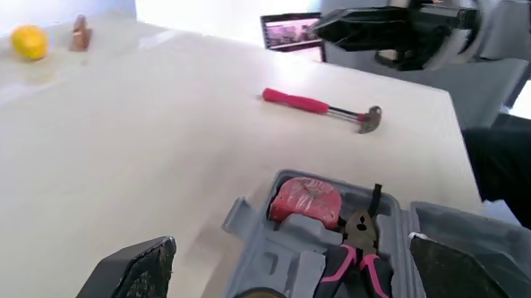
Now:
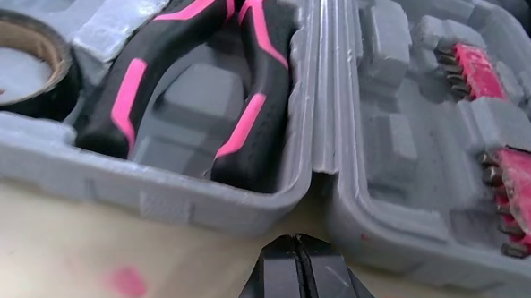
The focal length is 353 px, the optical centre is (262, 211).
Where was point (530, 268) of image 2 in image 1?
out of view
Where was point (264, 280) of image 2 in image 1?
out of view
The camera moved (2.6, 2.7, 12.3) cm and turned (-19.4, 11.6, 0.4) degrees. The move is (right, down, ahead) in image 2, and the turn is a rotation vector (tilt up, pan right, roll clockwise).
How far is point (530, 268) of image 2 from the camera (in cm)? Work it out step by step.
In image 1: out of view, so can't triangulate
Depth ≈ 8.6 cm
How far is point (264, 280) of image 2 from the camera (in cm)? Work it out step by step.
In image 1: out of view, so can't triangulate
Depth ≈ 7.1 cm
